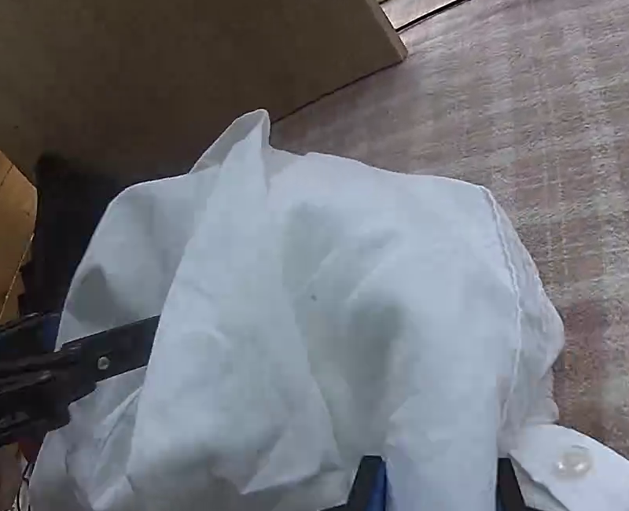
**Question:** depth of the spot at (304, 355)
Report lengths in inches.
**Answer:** Estimated at 5.5 in.

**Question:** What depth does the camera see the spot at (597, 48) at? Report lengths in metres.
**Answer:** It's about 0.238 m away.

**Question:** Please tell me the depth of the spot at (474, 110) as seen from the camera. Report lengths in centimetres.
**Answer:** I'd say 26.7 cm.

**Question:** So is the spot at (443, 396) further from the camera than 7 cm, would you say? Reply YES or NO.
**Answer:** YES

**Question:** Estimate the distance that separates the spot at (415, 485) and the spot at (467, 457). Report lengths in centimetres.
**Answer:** Best guess: 1.3 cm.

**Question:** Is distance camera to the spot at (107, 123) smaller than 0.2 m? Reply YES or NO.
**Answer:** NO

